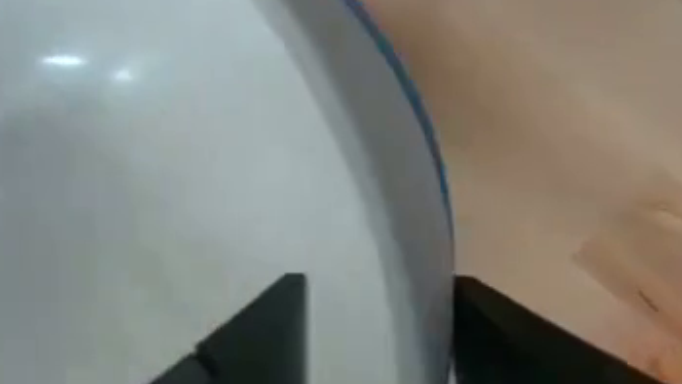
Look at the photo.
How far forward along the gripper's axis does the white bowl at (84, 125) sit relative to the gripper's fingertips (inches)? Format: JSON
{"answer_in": 1.9}
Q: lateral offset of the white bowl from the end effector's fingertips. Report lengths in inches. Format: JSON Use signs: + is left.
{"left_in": 2.6}
